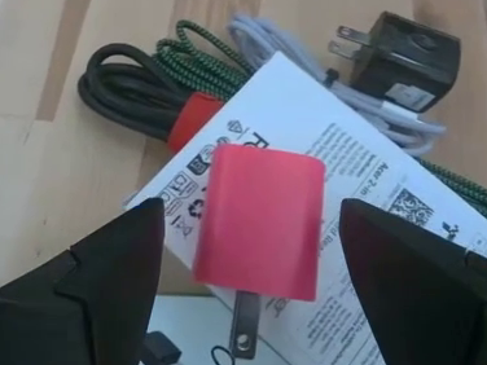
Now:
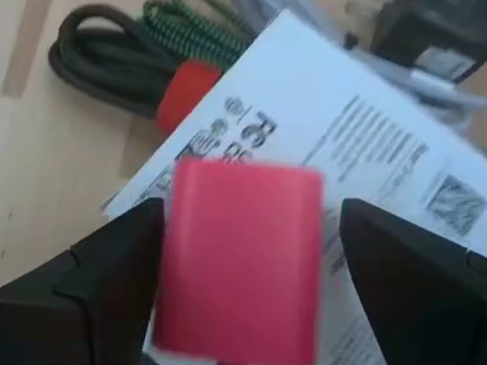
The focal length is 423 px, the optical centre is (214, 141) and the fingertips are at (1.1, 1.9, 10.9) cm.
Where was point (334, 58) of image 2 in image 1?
[317, 91]
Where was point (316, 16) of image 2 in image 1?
[303, 56]
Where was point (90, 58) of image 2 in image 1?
[112, 89]
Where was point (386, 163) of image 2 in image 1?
[356, 176]
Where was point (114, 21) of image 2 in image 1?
[133, 58]
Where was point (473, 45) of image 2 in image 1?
[432, 82]
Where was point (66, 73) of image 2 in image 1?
[92, 100]
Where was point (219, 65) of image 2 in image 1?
[221, 96]
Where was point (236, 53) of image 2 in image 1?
[235, 86]
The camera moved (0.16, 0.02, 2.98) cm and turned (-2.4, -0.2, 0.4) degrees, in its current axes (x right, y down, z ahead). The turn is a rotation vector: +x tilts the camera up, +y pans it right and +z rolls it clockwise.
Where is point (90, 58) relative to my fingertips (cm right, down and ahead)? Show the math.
Same point in image 1: (112, 89)
Lens distortion: small
Corrected for the turn = (112, 89) rotated by (2.4, 0.2, -0.4) degrees = (113, 72)
Disparity in x = 113 - 90 = 23 px
Pixels from centre = 113 - 214 = -101 px
Depth = (focal length * move right - pixels from centre * move ahead) / disparity = (423 * 0.16 - (-101) * 2.98) / 23 = (67.68 - (-300.98)) / 23 = 368.66 / 23 = 16.0 cm
Right of the camera = (x - centre x) * depth / focal length = (90 - 214) * 16.0 / 423 = -4.7 cm
Down from the camera = (y - centre y) * depth / focal length = (58 - 141) * 16.0 / 423 = -3.1 cm
Offset = (right, down, depth) - fingertips = (-4.7, -3.1, 16.0) - (1.1, 1.9, 10.9) = (-5.8, -5.0, 5.1) cm
Would closing now pinch that exact spot? no
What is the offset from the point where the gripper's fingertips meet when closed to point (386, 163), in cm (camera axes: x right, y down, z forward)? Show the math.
Same point in image 1: (356, 176)
Lens distortion: small
Corrected for the turn = (356, 176) rotated by (2.4, 0.2, -0.4) degrees = (357, 157)
Disparity in x = 357 - 386 = -29 px
Pixels from centre = 357 - 214 = 143 px
Depth = (focal length * move right - pixels from centre * move ahead) / disparity = (423 * 0.16 - 143 * 2.98) / (-29) = (67.68 - 426.14) / (-29) = -358.46 / (-29) = 12.4 cm
Right of the camera = (x - centre x) * depth / focal length = (386 - 214) * 12.4 / 423 = 5.0 cm
Down from the camera = (y - centre y) * depth / focal length = (163 - 141) * 12.4 / 423 = 0.6 cm
Offset = (right, down, depth) - fingertips = (5.0, 0.6, 12.4) - (1.1, 1.9, 10.9) = (3.9, -1.3, 1.5) cm
Would closing now pinch that exact spot? no
